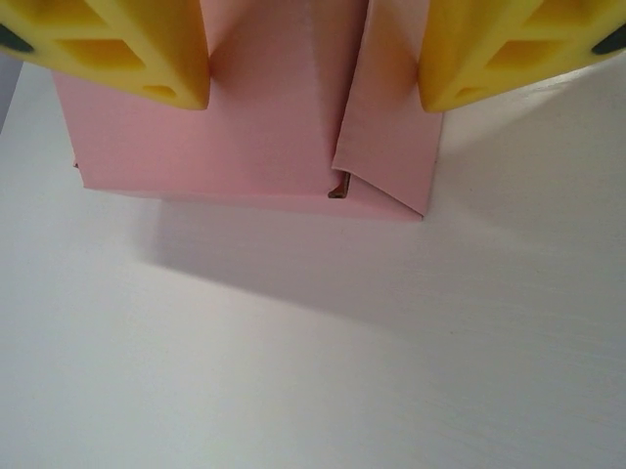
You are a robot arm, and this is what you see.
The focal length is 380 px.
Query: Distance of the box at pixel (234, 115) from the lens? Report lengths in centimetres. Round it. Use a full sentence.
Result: The distance between the lens and the box at pixel (234, 115) is 9 cm.
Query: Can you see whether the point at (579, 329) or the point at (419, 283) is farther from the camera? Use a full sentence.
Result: Seen from the camera, of the point at (579, 329) and the point at (419, 283) the further one is the point at (419, 283).
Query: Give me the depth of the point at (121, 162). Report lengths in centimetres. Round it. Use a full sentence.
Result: The range from the camera to the point at (121, 162) is 13 cm.
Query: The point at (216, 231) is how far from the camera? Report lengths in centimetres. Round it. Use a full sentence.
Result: The point at (216, 231) appears at a camera distance of 17 cm.
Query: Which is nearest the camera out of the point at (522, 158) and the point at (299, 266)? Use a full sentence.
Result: Between the point at (522, 158) and the point at (299, 266), the one that comes first in depth is the point at (522, 158).
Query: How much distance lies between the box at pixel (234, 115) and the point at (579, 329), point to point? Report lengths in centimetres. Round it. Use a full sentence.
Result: Measured point to point, the box at pixel (234, 115) and the point at (579, 329) are 9 cm apart.
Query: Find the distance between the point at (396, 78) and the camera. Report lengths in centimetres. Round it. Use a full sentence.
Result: The distance between the lens and the point at (396, 78) is 9 cm.
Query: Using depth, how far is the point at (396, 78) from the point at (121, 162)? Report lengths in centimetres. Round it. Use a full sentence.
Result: The segment joining the point at (396, 78) and the point at (121, 162) has a length of 10 cm.
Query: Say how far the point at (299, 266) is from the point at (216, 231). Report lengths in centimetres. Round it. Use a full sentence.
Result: The vector from the point at (299, 266) to the point at (216, 231) has a length of 6 cm.
